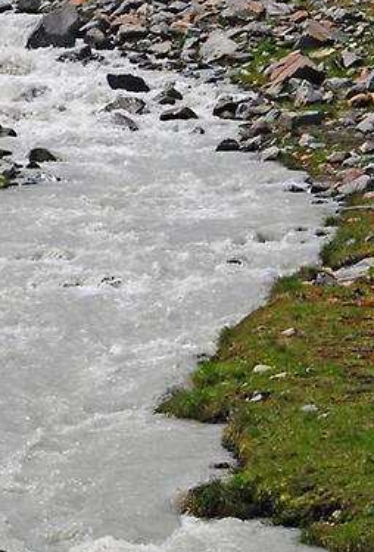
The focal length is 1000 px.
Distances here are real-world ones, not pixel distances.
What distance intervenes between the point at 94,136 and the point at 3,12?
27.2m

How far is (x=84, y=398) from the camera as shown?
21173mm

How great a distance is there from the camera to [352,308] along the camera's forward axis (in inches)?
962

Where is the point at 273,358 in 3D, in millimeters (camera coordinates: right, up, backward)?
(1833, -1732, -21830)

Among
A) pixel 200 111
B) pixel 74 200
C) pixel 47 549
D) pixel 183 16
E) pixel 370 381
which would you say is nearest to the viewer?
pixel 47 549

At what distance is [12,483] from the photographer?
17750mm

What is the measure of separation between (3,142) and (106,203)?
9.88m

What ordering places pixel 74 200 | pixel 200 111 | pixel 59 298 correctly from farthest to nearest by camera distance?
pixel 200 111 > pixel 74 200 > pixel 59 298

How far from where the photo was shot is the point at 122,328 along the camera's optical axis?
964 inches

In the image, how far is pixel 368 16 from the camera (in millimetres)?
52479

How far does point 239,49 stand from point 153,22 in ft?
24.3

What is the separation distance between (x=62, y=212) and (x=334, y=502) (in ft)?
61.2

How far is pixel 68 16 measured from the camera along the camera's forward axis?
189 feet

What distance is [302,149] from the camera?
38.9 m

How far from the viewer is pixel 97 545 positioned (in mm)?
15909

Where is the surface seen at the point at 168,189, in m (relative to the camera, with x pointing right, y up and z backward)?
(-0.66, 3.14, -35.77)

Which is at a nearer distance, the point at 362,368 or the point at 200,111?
the point at 362,368

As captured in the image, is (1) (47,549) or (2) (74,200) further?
(2) (74,200)

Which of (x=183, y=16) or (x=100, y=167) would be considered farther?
(x=183, y=16)

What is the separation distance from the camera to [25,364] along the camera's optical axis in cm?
2249

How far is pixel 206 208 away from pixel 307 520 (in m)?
18.3

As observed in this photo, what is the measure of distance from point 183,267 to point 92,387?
745cm

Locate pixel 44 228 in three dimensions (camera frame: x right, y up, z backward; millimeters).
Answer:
(-4498, 1496, -31388)
